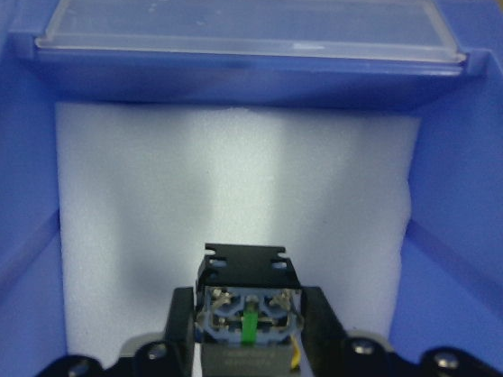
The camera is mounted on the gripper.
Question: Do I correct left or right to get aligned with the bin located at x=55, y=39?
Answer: left

